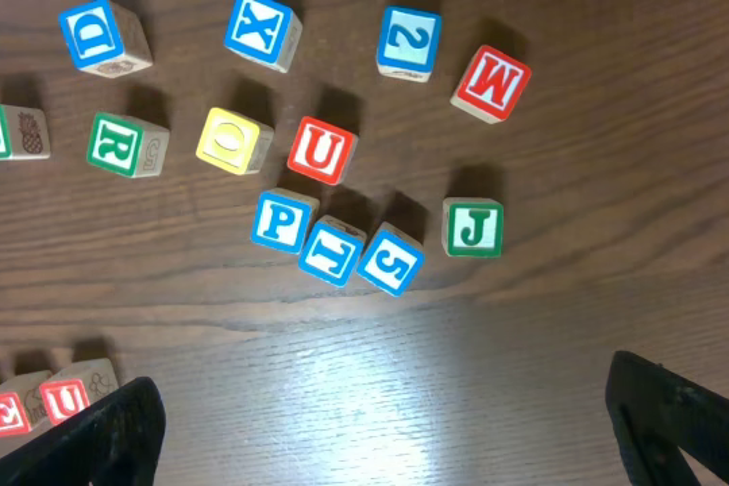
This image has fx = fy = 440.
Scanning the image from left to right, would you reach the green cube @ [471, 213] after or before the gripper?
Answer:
after
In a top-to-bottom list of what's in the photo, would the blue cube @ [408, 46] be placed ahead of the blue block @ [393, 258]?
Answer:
yes
